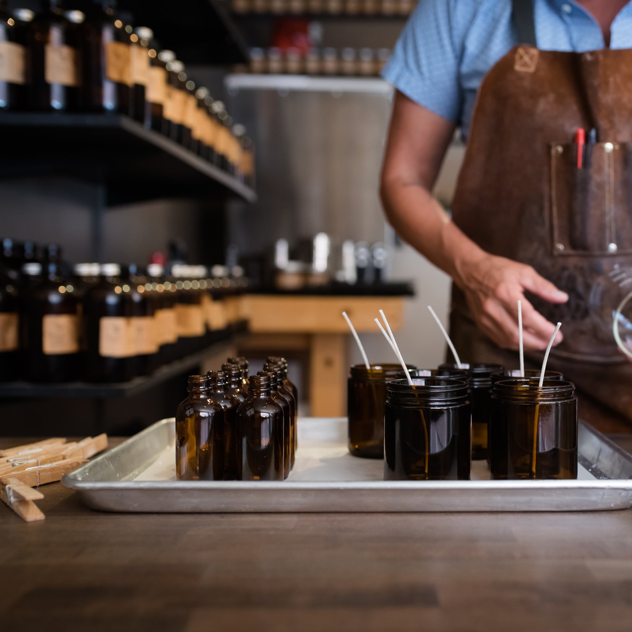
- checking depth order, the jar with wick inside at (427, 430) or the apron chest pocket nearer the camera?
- the jar with wick inside
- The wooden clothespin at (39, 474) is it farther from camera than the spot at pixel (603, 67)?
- no
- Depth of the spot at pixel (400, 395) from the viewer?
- approx. 36.3 inches
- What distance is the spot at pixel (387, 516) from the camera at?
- approx. 34.2 inches
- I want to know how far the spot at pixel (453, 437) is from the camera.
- approx. 36.2 inches
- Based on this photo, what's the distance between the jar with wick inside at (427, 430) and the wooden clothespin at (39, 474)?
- approx. 13.2 inches
